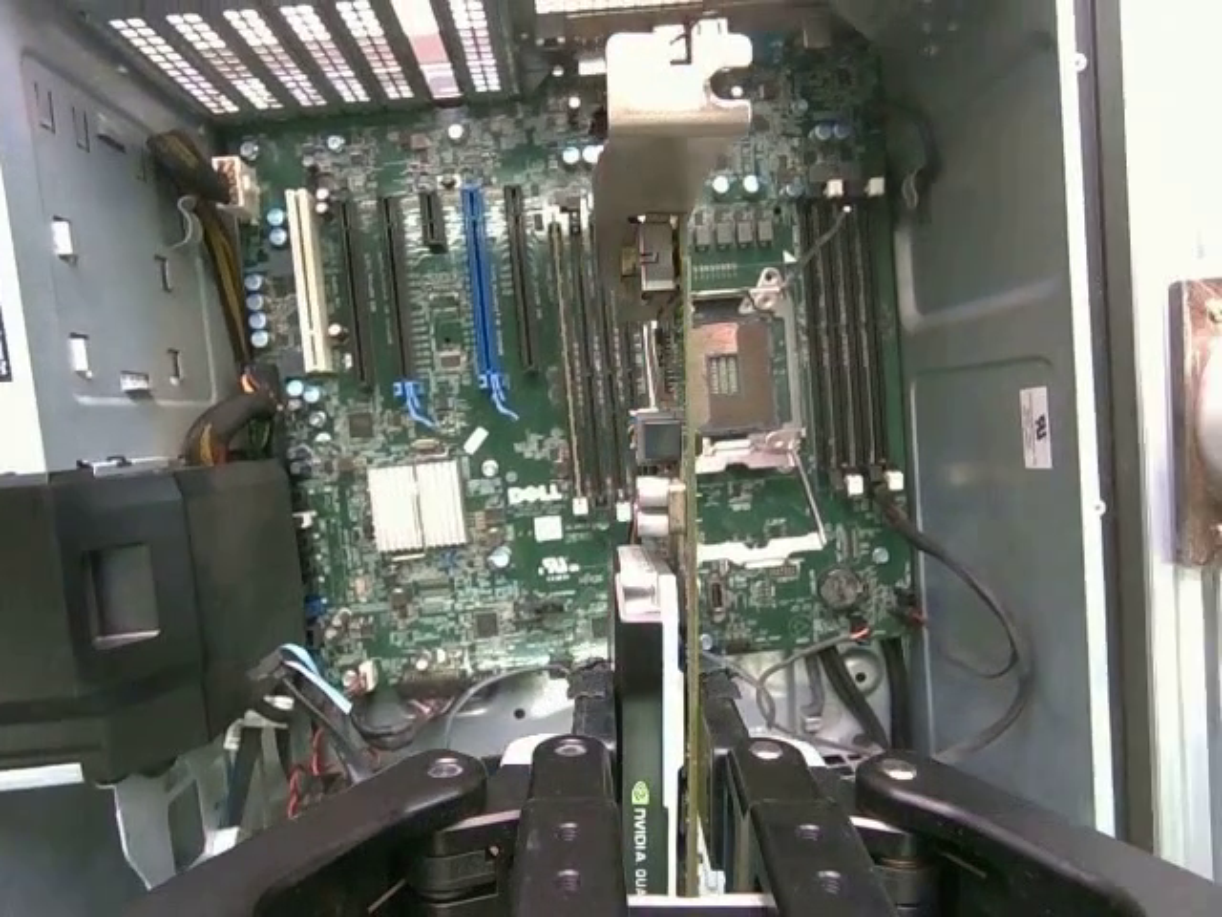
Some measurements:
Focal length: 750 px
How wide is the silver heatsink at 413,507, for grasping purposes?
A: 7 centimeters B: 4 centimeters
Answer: B: 4 centimeters
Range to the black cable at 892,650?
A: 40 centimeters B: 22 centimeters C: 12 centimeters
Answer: A: 40 centimeters
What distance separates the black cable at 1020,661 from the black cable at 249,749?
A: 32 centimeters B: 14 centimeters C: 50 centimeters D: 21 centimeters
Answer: A: 32 centimeters
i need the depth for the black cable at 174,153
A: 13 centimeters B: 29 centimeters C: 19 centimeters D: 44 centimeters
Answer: B: 29 centimeters
